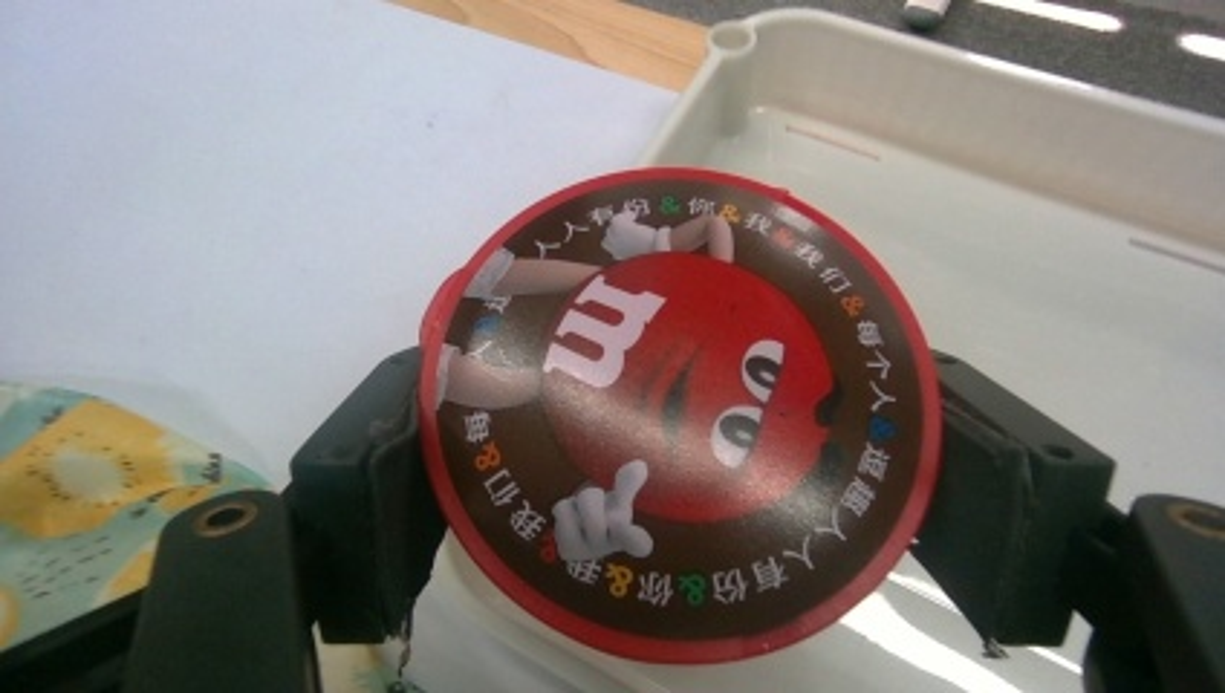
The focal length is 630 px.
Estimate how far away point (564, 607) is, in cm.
7.2
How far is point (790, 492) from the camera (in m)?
0.075
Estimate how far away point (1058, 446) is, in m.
0.068
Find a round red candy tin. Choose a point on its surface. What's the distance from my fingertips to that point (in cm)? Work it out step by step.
Where the fingertips would meet: at (661, 382), depth ≈ 11.2 cm
Round red candy tin: at (683, 399), depth ≈ 7.9 cm
Ahead = object depth - fingertip depth = 7.9 - 11.2 = -3.3 cm
Right of the fingertips ≈ 0.0 cm
Down from the fingertips ≈ 0.0 cm
Straight-line distance = √(ahead² + right² + down²) = √((-3.3)² + 0.0² + 0.0²) = 3.3 cm
